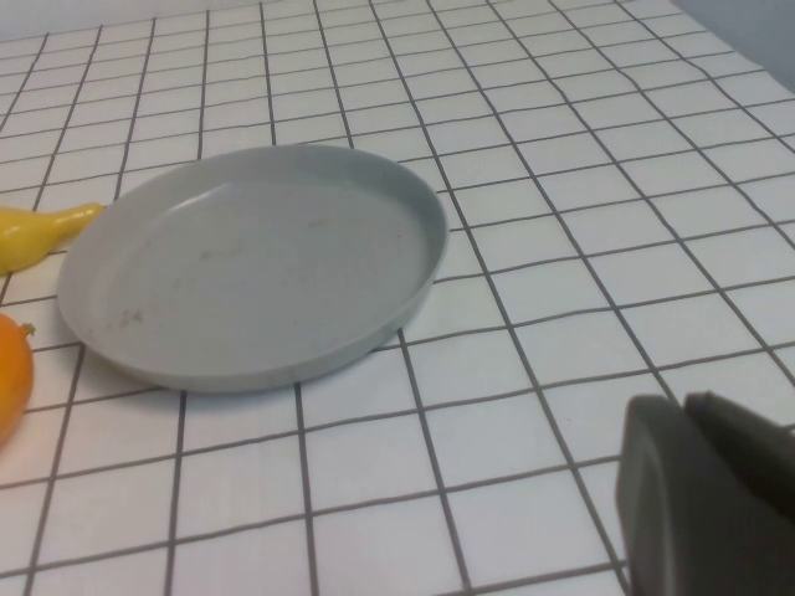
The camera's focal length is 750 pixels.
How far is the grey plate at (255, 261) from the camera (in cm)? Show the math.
Actual span ≈ 19.4 cm
Edges: (62, 316), (446, 224)
Span in the image = √((446 − 62)² + (316 − 224)²) = 395 px
Distance from the camera = focal length × actual span ÷ span in the image = 750 × 19.4 ÷ 395 = 36.8 cm
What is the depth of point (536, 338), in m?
0.351
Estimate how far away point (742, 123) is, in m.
0.497
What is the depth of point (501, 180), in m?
0.464
